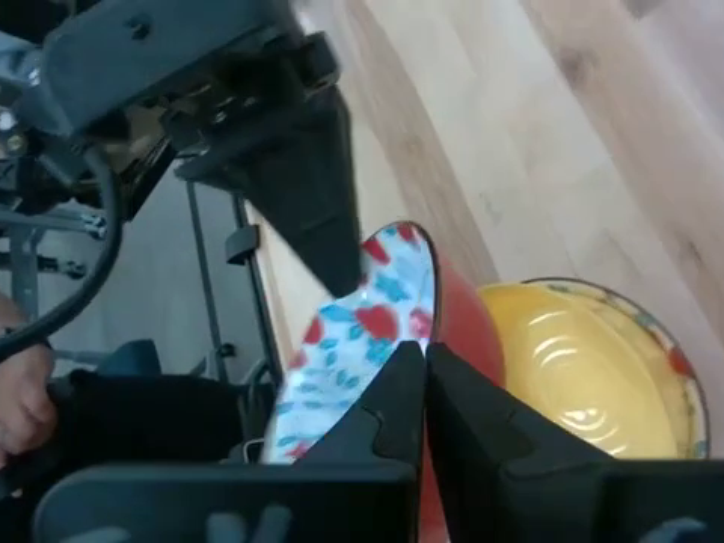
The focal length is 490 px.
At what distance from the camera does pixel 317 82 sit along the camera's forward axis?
165 mm

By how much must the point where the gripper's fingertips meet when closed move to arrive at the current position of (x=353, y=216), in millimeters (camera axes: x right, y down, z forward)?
(-16, -40, 74)

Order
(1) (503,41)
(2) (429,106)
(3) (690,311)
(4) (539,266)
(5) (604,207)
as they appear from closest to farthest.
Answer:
(3) (690,311) → (5) (604,207) → (4) (539,266) → (1) (503,41) → (2) (429,106)

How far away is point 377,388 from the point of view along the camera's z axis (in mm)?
81

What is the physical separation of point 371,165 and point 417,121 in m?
0.051

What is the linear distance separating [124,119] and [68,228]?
3520 mm

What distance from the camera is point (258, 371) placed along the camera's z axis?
46.4 centimetres

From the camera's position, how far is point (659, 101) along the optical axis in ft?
0.803

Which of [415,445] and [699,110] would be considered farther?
[699,110]

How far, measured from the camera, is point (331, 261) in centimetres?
18.8

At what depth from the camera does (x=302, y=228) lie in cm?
18.3

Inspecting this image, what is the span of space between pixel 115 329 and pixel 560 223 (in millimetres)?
3243

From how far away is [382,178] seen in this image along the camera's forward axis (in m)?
0.381

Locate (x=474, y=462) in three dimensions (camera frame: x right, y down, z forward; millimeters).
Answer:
(16, 27, 68)

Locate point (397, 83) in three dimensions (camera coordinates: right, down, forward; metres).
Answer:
(0.028, -0.145, 0.380)

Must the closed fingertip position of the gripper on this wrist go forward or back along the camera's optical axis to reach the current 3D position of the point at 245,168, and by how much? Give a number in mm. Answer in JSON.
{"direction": "forward", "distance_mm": 64}

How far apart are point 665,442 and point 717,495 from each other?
148 mm

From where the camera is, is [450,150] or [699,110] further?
[450,150]

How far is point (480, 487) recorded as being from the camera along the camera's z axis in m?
0.066

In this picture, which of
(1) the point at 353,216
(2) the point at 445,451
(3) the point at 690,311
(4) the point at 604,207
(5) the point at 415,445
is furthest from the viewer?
(4) the point at 604,207

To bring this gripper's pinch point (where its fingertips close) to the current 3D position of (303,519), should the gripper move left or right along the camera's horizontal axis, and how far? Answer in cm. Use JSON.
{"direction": "left", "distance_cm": 1.8}

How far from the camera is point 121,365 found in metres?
1.504

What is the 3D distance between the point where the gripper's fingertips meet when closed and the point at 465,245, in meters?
0.223

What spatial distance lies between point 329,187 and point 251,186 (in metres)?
0.028

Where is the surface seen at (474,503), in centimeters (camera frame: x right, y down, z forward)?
(1.6, 3.3, 6.9)

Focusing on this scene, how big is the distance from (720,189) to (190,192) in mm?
2511

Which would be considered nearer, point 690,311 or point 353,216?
point 353,216
